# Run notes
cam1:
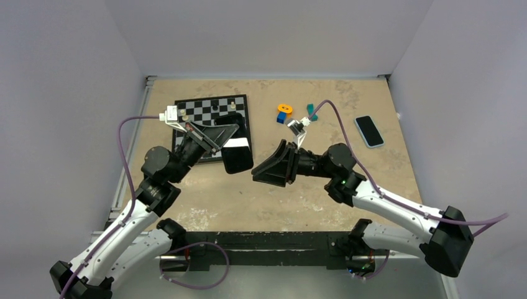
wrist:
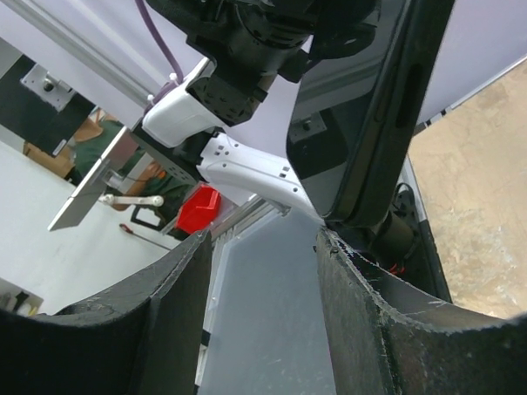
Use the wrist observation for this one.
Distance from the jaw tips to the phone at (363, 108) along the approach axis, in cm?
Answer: 1.9 centimetres
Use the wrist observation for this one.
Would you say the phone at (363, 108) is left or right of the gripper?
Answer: right
